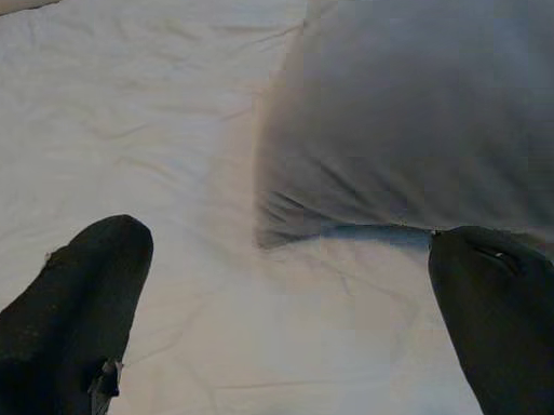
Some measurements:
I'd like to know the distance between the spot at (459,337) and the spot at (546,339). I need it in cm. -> 2.7 centimetres.
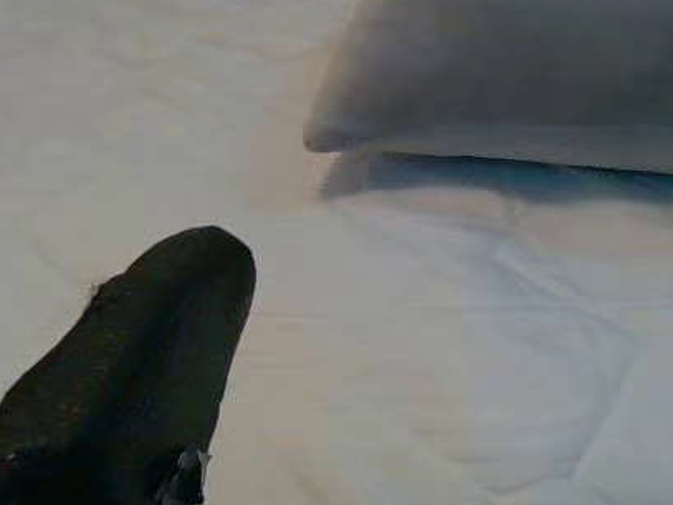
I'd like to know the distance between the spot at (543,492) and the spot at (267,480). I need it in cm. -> 10.9 centimetres.
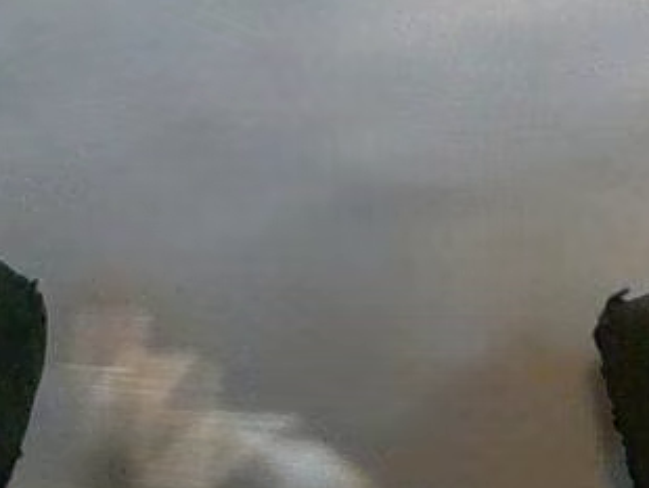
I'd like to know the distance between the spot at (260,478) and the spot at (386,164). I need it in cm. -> 4.8 centimetres.
